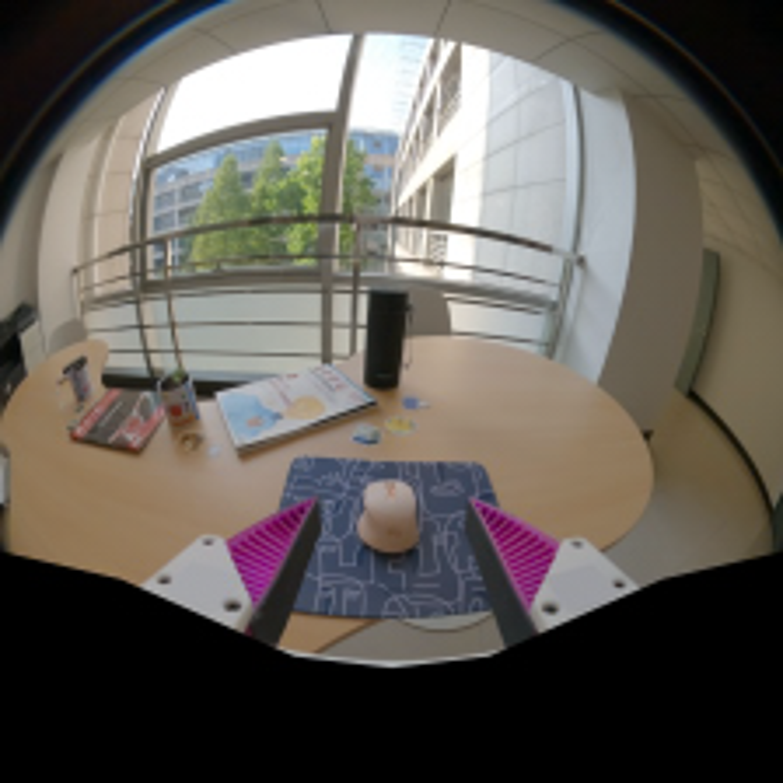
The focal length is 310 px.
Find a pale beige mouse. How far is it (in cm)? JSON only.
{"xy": [389, 526], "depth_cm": 32.5}
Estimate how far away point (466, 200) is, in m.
2.143
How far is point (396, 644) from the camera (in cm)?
73.6
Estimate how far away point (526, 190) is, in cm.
202.3
